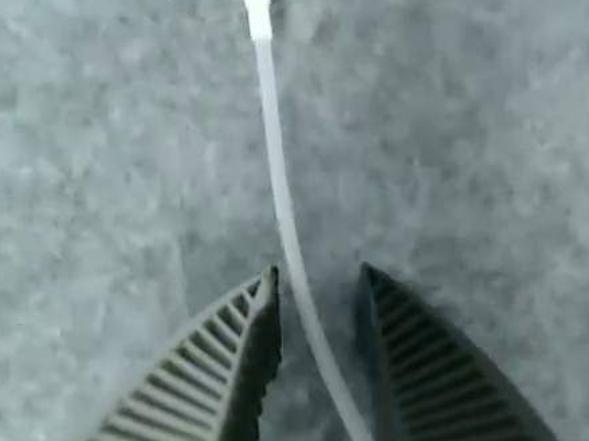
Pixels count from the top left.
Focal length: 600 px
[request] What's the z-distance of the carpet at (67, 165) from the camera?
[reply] 13.8 centimetres
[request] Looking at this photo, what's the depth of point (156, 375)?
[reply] 9.8 centimetres
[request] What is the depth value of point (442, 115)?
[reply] 13.1 centimetres
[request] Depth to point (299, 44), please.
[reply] 14.0 centimetres
